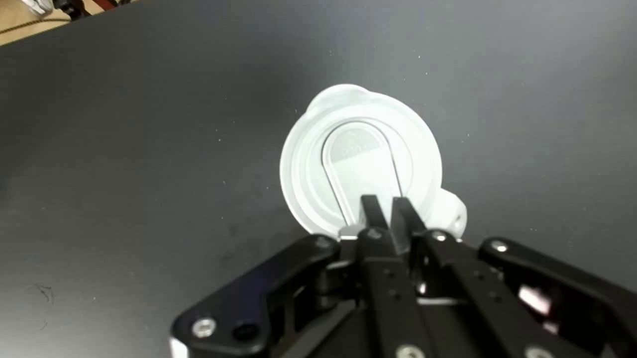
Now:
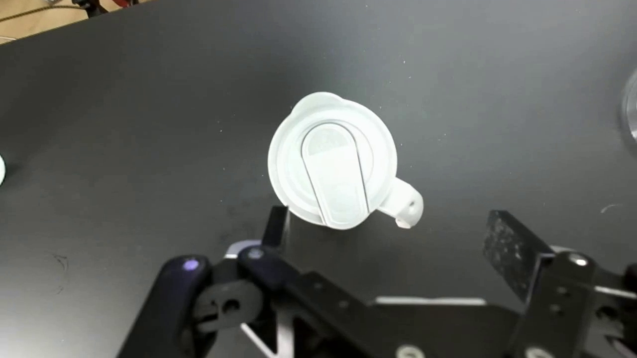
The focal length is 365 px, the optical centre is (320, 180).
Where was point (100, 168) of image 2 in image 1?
[86, 186]
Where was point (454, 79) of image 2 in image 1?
[474, 73]
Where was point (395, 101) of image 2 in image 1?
[411, 100]
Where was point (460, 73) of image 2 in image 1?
[481, 67]
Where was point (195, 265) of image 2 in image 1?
on the gripper
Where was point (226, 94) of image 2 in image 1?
[223, 99]
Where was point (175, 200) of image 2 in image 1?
[171, 219]
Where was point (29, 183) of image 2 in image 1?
[8, 206]
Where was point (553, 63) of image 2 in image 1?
[584, 52]
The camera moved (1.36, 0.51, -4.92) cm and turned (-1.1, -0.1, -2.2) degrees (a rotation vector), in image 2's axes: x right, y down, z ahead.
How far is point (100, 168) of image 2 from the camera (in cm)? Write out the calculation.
In image 1: (86, 186)
Lens distortion: small
Without the rotation = (86, 186) rotated by (1.1, 0.1, 2.2) degrees = (87, 170)
Disparity in x = 87 − 100 = -13 px
Pixels from centre = 87 − 320 = -233 px
Depth = (focal length × move right − pixels from centre × move ahead) ÷ disparity = (365 × 1.36 − (-233) × (-4.92)) ÷ (-13) = (496.4 − 1146.36) ÷ (-13) = -649.96 ÷ (-13) = 50.0 cm
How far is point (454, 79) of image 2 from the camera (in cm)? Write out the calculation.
In image 1: (474, 73)
Lens distortion: small
Without the rotation = (474, 73) rotated by (1.1, 0.1, 2.2) degrees = (480, 71)
Disparity in x = 480 − 454 = 26 px
Pixels from centre = 480 − 320 = 160 px
Depth = (focal length × move right − pixels from centre × move ahead) ÷ disparity = (365 × 1.36 − 160 × (-4.92)) ÷ 26 = (496.4 − (-787.2)) ÷ 26 = 1283.6 ÷ 26 = 49.4 cm
